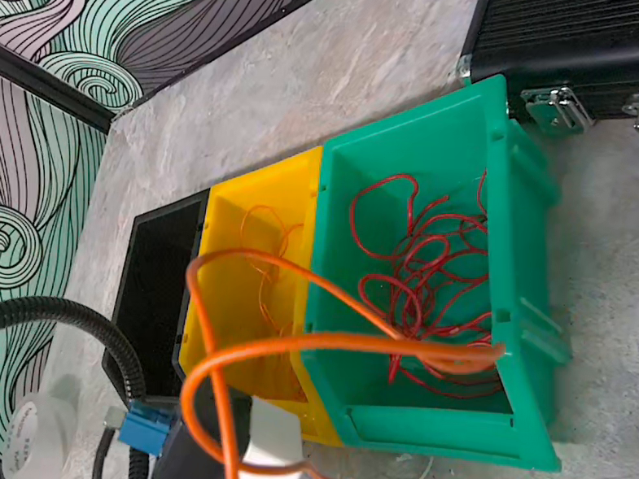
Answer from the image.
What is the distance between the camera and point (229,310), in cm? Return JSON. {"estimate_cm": 43.8}
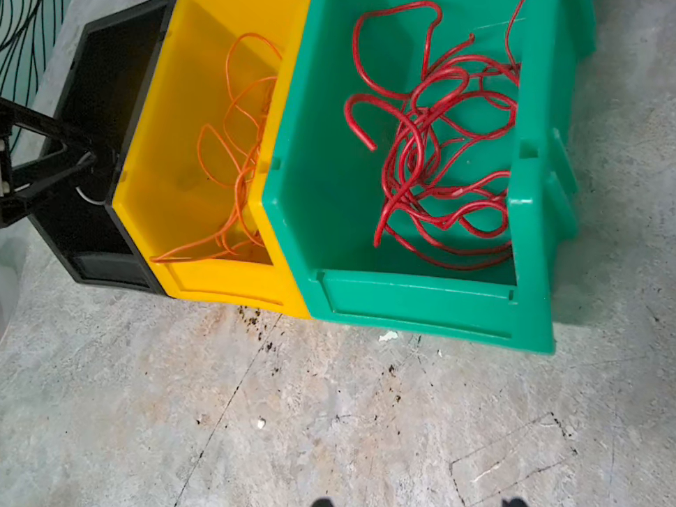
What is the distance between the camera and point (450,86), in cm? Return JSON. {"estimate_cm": 25.8}
